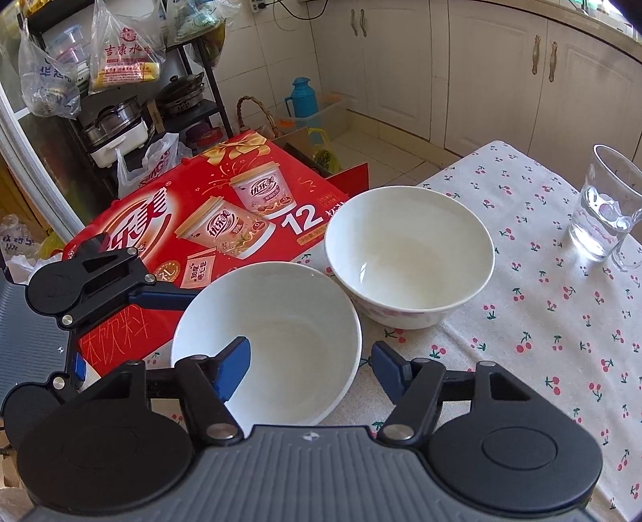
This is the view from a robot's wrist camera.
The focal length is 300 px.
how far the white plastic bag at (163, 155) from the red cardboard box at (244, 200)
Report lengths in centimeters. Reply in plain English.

Approximately 62.2 cm.

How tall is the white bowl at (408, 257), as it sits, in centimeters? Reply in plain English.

It stands 5.5 cm high.

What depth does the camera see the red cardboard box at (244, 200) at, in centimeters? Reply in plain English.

Approximately 36.6 cm.

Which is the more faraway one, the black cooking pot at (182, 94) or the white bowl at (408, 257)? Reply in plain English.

Looks like the black cooking pot.

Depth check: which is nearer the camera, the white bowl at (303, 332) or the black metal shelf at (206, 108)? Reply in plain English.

The nearer one is the white bowl.

